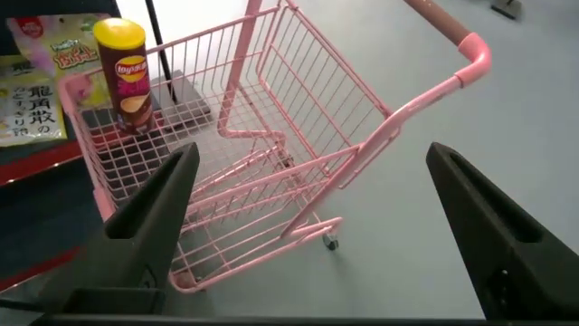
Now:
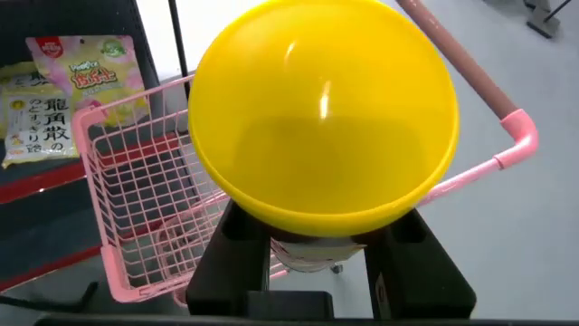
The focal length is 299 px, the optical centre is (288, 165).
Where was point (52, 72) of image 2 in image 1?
[33, 53]
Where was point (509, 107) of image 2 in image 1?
[464, 33]
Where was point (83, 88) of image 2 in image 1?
[66, 68]
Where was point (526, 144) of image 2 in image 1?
[481, 61]
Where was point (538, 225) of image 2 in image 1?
[522, 188]
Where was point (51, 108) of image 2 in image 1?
[35, 94]
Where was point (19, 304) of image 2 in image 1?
[16, 306]
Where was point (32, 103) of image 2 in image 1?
[15, 91]
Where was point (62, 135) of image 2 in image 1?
[48, 118]
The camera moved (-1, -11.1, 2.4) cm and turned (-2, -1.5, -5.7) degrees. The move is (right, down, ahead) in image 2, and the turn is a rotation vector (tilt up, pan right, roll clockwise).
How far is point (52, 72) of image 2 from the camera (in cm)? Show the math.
Match in image 1: (33, 53)
Lens distortion: small
Without the rotation = (33, 53) rotated by (2, 1.5, 5.7) degrees = (55, 19)
Disparity in y = 19 - 72 = -53 px
Pixels from centre = 19 - 165 = -146 px
Depth = (focal length * move down - pixels from centre * move ahead) / disparity = (299 * (-11.1) - (-146) * 2.4) / (-53) = (-3318.9 - (-350.4)) / (-53) = -2968.5 / (-53) = 56.0 cm
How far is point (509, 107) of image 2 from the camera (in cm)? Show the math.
Match in image 1: (464, 33)
Lens distortion: small
Without the rotation = (464, 33) rotated by (2, 1.5, 5.7) degrees = (491, 37)
Disparity in y = 37 - 107 = -70 px
Pixels from centre = 37 - 165 = -128 px
Depth = (focal length * move down - pixels from centre * move ahead) / disparity = (299 * (-11.1) - (-128) * 2.4) / (-70) = (-3318.9 - (-307.2)) / (-70) = -3011.7 / (-70) = 43.0 cm
